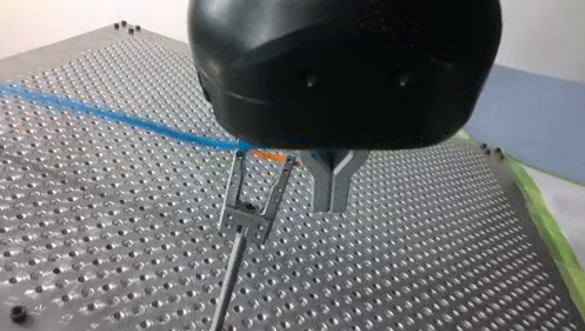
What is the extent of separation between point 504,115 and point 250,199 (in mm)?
800

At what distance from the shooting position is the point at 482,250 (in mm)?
521

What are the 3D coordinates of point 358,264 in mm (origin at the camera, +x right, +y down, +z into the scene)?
(64, 92, 432)

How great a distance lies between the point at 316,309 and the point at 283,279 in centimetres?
4.3

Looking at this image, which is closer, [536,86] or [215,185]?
[215,185]

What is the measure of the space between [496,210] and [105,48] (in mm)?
680

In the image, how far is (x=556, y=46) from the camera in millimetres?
1253

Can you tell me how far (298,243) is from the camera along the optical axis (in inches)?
16.99

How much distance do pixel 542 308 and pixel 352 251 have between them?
219mm

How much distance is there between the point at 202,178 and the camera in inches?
18.88

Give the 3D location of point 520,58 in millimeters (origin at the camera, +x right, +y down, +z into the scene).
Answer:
(677, -350, 1269)

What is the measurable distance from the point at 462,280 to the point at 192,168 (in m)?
0.33

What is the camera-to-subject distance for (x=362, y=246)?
457mm

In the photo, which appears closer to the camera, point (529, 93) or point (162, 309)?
point (162, 309)

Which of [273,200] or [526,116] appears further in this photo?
[526,116]

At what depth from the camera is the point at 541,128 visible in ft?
3.28

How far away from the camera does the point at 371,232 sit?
0.49 metres

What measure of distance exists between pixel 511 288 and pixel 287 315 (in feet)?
0.90

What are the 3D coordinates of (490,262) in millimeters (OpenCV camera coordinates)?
(232, 105, 503)

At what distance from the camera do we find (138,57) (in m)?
0.73

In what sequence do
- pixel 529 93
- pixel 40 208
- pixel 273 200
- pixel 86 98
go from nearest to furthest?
1. pixel 273 200
2. pixel 40 208
3. pixel 86 98
4. pixel 529 93

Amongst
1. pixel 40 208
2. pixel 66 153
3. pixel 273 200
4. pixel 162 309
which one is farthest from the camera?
pixel 66 153

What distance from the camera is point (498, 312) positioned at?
0.43 metres
